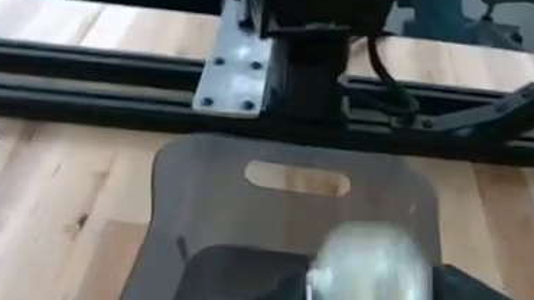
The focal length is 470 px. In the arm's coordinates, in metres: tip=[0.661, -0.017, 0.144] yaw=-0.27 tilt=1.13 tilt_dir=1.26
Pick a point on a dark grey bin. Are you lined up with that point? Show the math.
Dark grey bin: at (286, 233)
Going straight down, the gripper lands at: (375, 289)
Error right in the picture ≈ -0.030 m
Error up in the picture ≈ 0.133 m
Picture right, in the arm's axes = (cos(yaw), sin(yaw)) = (cos(-0.27), sin(-0.27)) = (0.964, -0.267)
Picture up, in the arm's axes = (-sin(yaw), cos(yaw)) = (0.267, 0.964)
Move = error right × picture right + error up × picture up = -0.030 × (0.964, -0.267) + 0.133 × (0.267, 0.964) = (0.007, 0.136) m
New position = tip + move = (0.661, -0.017) + (0.007, 0.136) = (0.668, 0.119) m
Length of the move = √(0.007² + 0.136²) = 0.136 m
Lined up (within 0.02 m)? 0.136 ≥ 0.02, so no
